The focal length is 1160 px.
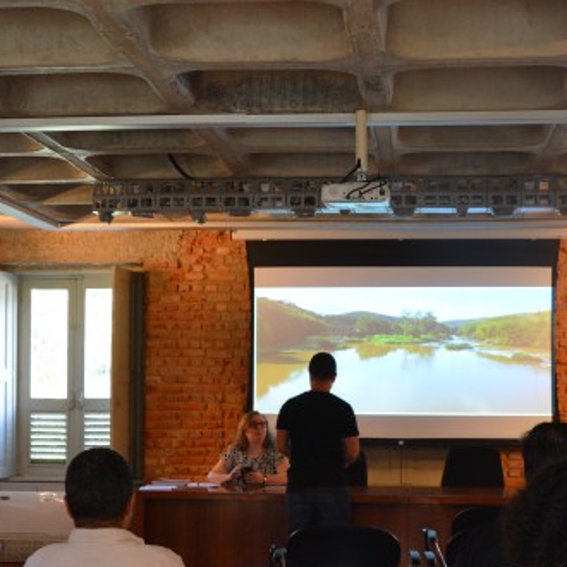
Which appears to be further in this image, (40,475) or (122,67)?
(40,475)

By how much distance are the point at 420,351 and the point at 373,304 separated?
22.7 inches

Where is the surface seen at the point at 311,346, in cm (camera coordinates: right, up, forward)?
(25, -56, 1025)

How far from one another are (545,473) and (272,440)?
5.29 m

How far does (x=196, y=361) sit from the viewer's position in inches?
409

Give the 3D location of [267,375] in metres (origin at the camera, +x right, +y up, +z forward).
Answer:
(-0.14, -0.82, 10.26)

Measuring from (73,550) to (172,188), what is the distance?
515 cm

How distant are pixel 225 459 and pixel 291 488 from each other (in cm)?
108

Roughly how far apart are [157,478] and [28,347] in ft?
5.74

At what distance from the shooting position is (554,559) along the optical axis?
2.50 meters

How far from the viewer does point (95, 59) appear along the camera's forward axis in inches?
216

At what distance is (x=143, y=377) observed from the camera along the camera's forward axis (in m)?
10.4

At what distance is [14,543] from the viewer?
990 cm

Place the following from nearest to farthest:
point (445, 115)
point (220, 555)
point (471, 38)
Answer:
point (471, 38) → point (445, 115) → point (220, 555)

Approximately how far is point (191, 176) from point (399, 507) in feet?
9.39

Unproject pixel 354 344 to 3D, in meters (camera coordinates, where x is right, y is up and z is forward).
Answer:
(0.63, -0.54, 10.22)

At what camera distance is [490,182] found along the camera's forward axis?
310 inches

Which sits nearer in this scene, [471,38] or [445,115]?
[471,38]

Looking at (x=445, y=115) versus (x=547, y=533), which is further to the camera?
(x=445, y=115)

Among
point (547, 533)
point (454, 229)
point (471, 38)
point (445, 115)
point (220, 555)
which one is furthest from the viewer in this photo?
point (454, 229)

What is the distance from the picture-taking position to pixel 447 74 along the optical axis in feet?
20.6

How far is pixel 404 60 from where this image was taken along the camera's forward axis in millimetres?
5394

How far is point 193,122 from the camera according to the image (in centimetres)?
644
